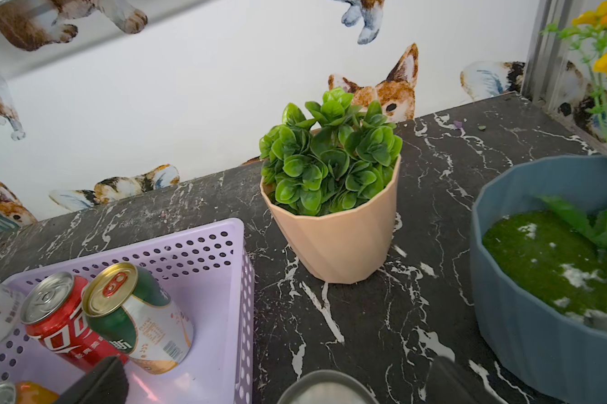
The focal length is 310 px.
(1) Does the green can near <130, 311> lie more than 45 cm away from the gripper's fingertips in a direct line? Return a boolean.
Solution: False
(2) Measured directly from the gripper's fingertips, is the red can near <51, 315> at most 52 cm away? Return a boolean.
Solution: True
